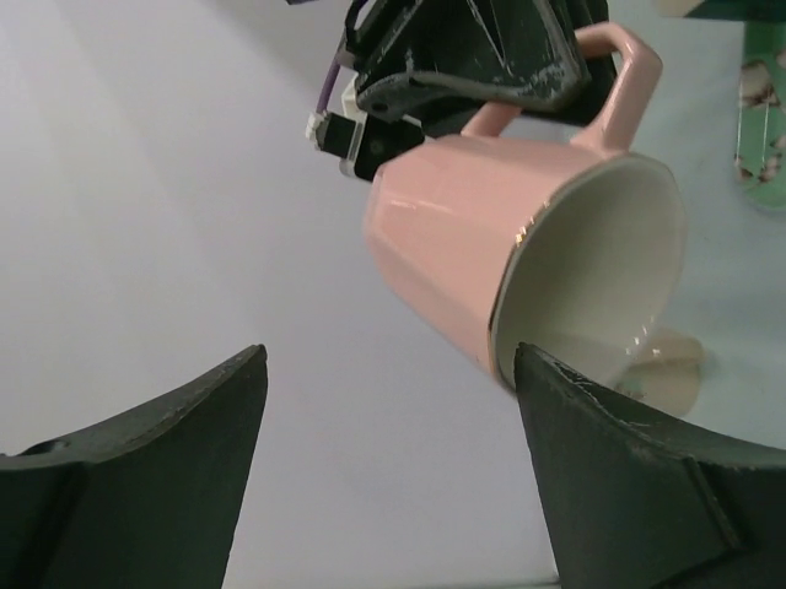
find the forward offset of the mug at pixel (462, 214) from the fingertips along the gripper's pointing direction
A rough figure will do. Answer: 3 centimetres.
Which way is the mug at pixel (462, 214) from the fingertips, left or right, and how far? A rough figure will do. Answer: Right 2 centimetres.
